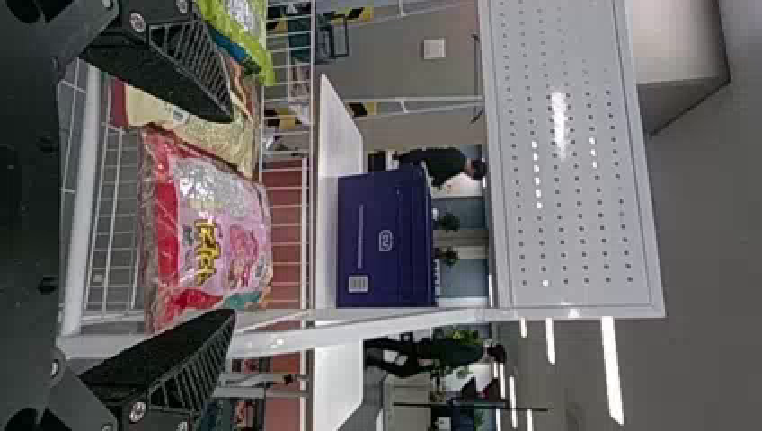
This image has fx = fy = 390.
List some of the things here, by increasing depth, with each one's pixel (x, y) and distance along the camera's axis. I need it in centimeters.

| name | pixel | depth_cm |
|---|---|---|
| pink snack bag | [205, 241] | 36.5 |
| white perforated metal shelf | [572, 223] | 48.2 |
| dark blue box | [385, 228] | 136.9 |

